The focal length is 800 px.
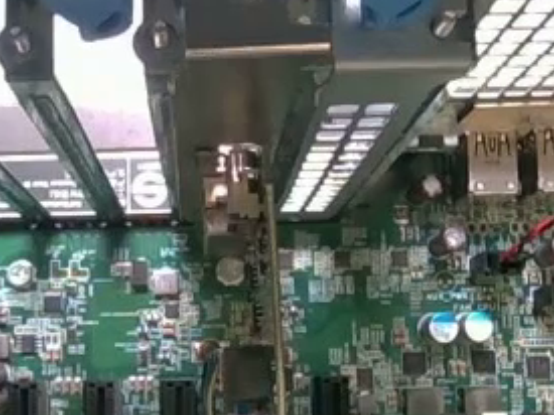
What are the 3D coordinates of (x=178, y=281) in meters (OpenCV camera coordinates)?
(-0.027, 0.020, 0.218)

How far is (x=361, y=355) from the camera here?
218 millimetres

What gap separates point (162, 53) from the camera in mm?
116

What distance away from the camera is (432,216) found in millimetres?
227

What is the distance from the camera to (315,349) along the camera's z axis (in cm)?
21.7

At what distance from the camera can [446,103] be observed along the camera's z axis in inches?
7.78

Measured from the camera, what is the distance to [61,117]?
0.438 ft

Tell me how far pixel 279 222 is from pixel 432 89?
0.10 m

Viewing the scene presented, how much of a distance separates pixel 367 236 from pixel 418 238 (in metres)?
0.01

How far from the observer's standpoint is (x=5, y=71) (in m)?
0.12

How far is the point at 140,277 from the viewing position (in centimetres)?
21.6

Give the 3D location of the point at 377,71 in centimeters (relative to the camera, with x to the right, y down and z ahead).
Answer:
(1.4, -1.9, 12.0)

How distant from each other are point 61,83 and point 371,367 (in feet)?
0.42

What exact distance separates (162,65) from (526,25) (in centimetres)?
7.7
